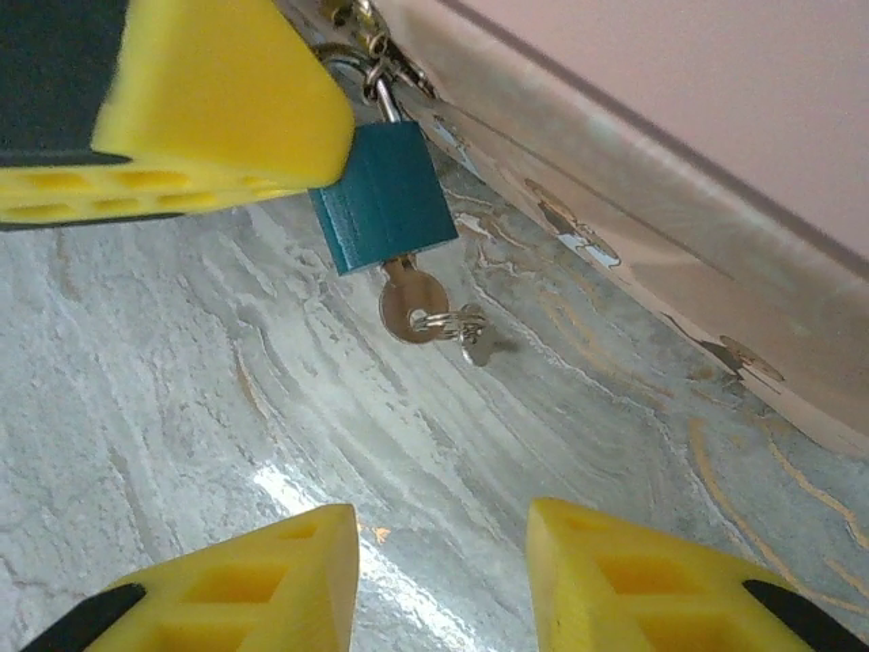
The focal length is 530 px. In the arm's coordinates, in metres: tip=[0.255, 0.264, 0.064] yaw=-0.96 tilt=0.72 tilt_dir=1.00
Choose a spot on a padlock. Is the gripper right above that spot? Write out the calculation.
Padlock: at (384, 211)
Going straight down, the gripper lands at: (500, 499)
Error right in the picture ≈ -0.007 m
Error up in the picture ≈ 0.058 m
Picture right, in the arm's axes = (cos(yaw), sin(yaw)) = (cos(-0.96), sin(-0.96)) = (0.574, -0.819)
Picture up, in the arm's axes = (-sin(yaw), cos(yaw)) = (0.819, 0.574)
Move = error right × picture right + error up × picture up = -0.007 × (0.574, -0.819) + 0.058 × (0.819, 0.574) = (0.043, 0.039) m
Target = tip + move = (0.255, 0.264) + (0.043, 0.039) = (0.298, 0.303) m
Distance to move = √(0.043² + 0.039²) = 0.058 m
Lined up (within 0.02 m)? 0.058 ≥ 0.02, so no
